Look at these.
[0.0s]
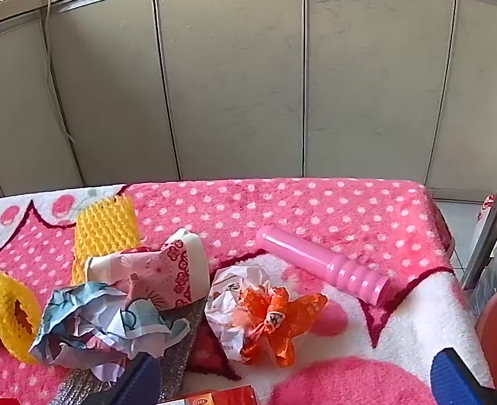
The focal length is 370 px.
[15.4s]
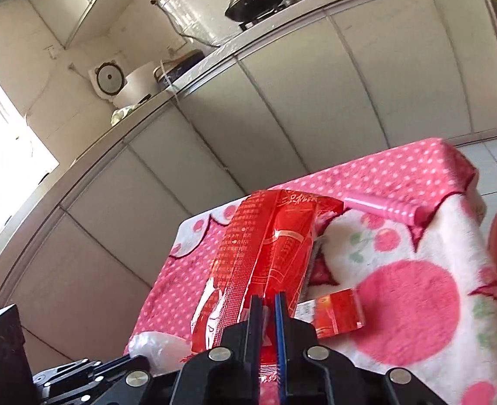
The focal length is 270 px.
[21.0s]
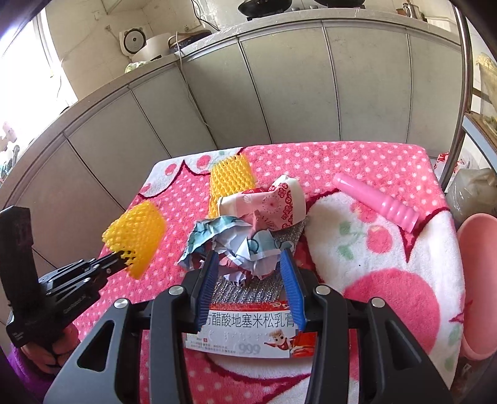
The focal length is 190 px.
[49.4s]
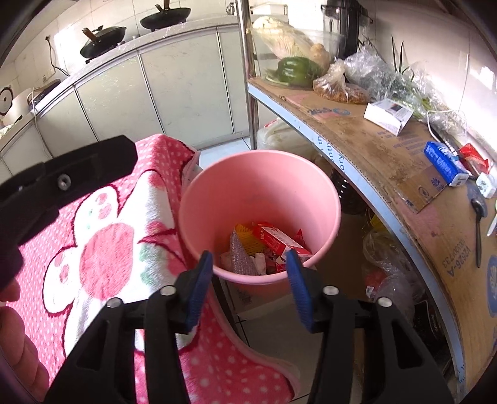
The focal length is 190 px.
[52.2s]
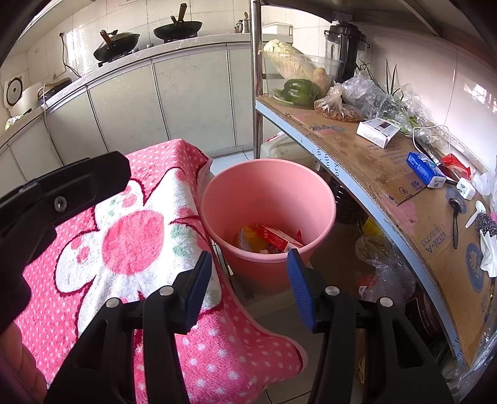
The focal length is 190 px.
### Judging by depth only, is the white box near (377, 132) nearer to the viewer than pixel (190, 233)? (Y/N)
N.

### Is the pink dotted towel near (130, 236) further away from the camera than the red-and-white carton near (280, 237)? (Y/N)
N.

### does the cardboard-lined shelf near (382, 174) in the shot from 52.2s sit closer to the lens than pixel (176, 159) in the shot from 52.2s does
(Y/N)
Y.

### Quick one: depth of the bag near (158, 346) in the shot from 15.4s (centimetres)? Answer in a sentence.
From the lens, the bag near (158, 346) in the shot from 15.4s is about 20 cm away.

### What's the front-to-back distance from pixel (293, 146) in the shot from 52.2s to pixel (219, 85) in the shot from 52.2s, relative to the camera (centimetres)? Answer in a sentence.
The depth gap between pixel (293, 146) in the shot from 52.2s and the farther pixel (219, 85) in the shot from 52.2s is 29 cm.

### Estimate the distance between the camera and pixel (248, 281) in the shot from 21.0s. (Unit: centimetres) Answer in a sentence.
Relative to the camera, pixel (248, 281) in the shot from 21.0s sits at a depth of 17 cm.

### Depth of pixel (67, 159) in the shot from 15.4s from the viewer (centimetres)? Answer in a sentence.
From the look of it, pixel (67, 159) in the shot from 15.4s is 120 cm from the camera.

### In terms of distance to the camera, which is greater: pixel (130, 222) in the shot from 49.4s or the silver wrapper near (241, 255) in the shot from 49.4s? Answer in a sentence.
Comparing the silver wrapper near (241, 255) in the shot from 49.4s and pixel (130, 222) in the shot from 49.4s, the more distant object is the silver wrapper near (241, 255) in the shot from 49.4s.

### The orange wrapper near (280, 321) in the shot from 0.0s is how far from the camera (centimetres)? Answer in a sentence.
The depth of the orange wrapper near (280, 321) in the shot from 0.0s is 20 cm.

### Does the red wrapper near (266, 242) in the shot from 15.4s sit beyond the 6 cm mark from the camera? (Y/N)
Y.

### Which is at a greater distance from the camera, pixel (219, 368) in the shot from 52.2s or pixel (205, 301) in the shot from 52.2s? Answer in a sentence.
Ranking pixel (219, 368) in the shot from 52.2s and pixel (205, 301) in the shot from 52.2s by depth, the farther comes out as pixel (205, 301) in the shot from 52.2s.

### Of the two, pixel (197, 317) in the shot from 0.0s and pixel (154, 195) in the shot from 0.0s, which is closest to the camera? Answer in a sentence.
Pixel (197, 317) in the shot from 0.0s and pixel (154, 195) in the shot from 0.0s differ in depth, and the closer of them is pixel (197, 317) in the shot from 0.0s.

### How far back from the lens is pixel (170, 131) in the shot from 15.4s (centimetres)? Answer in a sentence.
The range from the camera to pixel (170, 131) in the shot from 15.4s is 112 cm.

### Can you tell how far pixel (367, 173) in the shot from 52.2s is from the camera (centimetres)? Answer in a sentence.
The distance from the camera to pixel (367, 173) in the shot from 52.2s comes out to 24 cm.

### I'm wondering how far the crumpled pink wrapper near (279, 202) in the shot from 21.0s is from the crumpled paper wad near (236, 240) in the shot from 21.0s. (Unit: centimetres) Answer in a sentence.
Going straight from the crumpled paper wad near (236, 240) in the shot from 21.0s to the crumpled pink wrapper near (279, 202) in the shot from 21.0s covers 5 cm.

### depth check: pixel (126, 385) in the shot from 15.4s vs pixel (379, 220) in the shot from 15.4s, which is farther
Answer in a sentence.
For pixel (126, 385) in the shot from 15.4s versus pixel (379, 220) in the shot from 15.4s, the deeper object is pixel (379, 220) in the shot from 15.4s.

